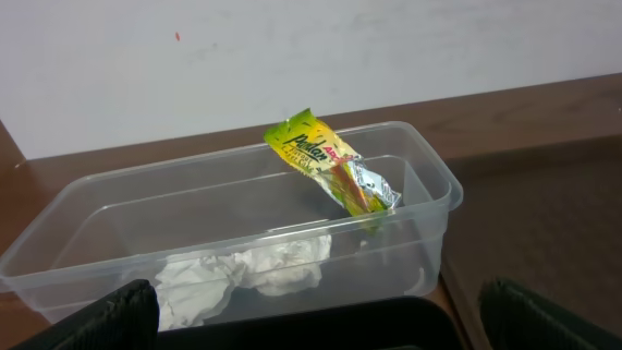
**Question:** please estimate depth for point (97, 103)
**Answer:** roughly 60 centimetres

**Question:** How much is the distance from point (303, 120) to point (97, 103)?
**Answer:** roughly 45 centimetres

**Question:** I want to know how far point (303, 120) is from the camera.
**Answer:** roughly 33 centimetres

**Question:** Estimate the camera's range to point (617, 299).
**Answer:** roughly 25 centimetres

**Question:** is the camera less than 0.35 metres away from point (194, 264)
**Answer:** yes

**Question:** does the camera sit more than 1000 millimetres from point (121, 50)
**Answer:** no

